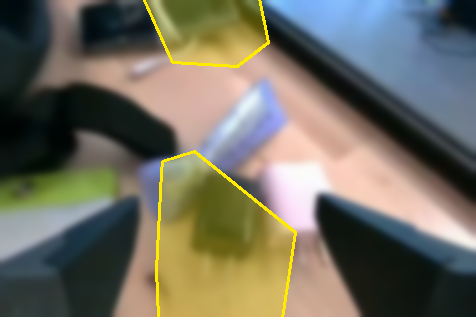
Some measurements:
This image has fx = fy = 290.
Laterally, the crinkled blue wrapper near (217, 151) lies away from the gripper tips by 3mm left.
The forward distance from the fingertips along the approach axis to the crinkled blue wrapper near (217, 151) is 70mm.
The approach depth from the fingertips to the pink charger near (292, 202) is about 43mm.
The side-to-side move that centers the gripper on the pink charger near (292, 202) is 37mm right.
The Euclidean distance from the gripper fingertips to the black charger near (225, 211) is 44mm.
